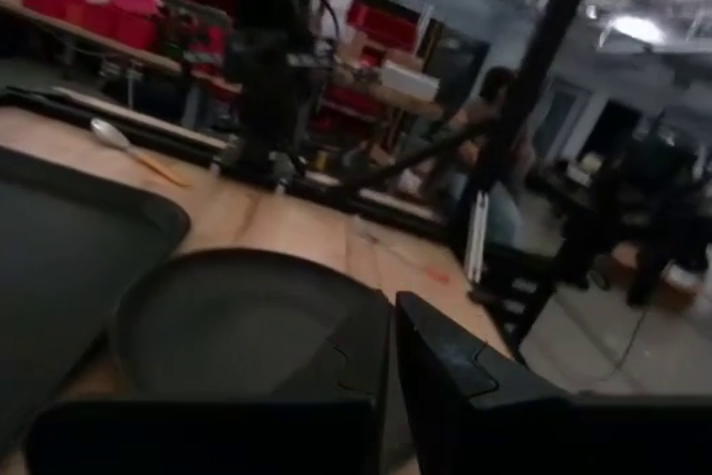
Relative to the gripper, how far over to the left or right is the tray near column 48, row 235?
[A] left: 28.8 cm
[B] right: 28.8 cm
A
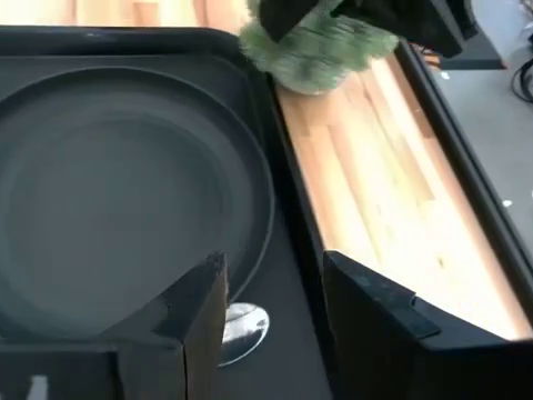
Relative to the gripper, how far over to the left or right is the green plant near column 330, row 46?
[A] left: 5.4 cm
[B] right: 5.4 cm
B
